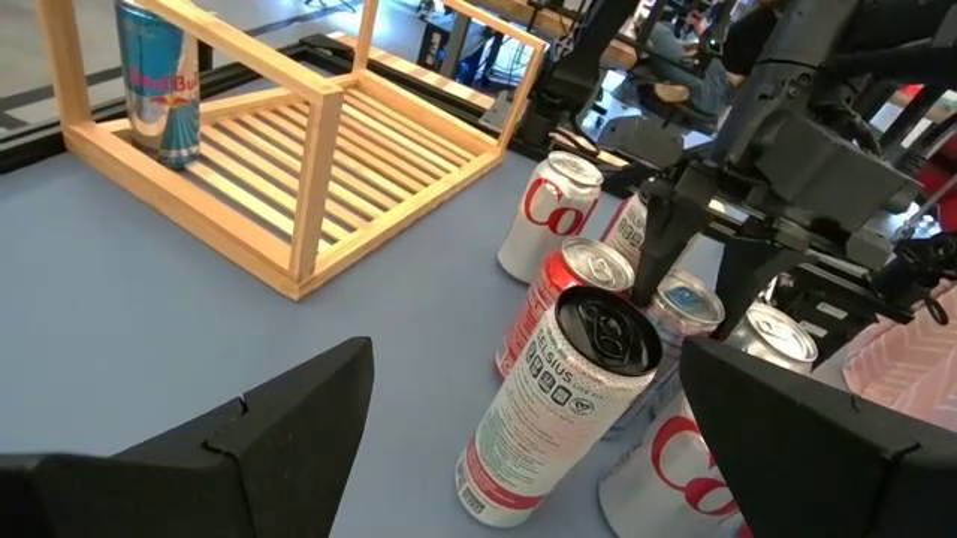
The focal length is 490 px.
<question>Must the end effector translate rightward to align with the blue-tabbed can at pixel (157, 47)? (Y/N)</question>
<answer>N</answer>
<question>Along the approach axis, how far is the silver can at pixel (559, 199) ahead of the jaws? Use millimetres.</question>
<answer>316 mm</answer>
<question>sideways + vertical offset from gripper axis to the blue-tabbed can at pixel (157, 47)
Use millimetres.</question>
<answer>left 246 mm, up 91 mm</answer>
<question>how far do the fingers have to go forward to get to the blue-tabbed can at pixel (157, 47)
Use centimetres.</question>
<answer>28.3 cm</answer>
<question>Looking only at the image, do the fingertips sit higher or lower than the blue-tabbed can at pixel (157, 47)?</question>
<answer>lower</answer>
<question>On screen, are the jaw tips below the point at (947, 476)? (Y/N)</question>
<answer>N</answer>
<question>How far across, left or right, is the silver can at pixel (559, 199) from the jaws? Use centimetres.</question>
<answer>right 5.5 cm</answer>
